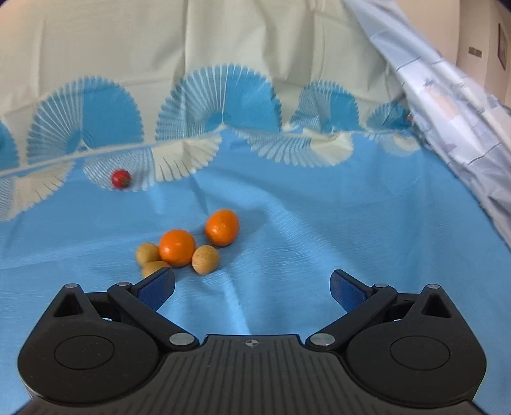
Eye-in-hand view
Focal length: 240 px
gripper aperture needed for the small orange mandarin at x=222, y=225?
1.5 inches.
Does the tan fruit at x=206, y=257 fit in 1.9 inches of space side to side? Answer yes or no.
Yes.
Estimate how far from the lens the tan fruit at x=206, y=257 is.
8.6 inches.
